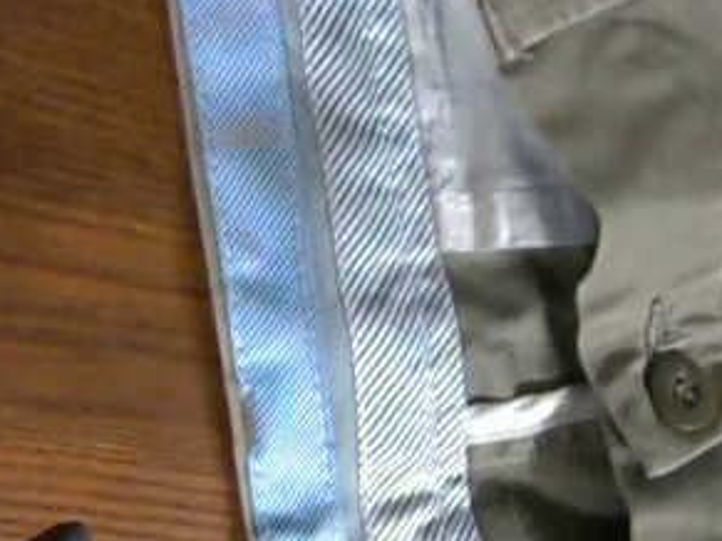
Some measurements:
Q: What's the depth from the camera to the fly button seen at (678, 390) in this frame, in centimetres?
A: 15.4cm
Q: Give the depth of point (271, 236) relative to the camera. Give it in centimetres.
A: 14.1cm
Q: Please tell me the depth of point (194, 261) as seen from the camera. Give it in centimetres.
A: 14.2cm
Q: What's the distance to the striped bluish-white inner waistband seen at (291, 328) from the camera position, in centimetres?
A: 14.1cm
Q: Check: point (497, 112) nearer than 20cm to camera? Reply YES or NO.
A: YES
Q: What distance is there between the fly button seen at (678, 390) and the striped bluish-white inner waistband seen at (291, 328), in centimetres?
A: 7.7cm
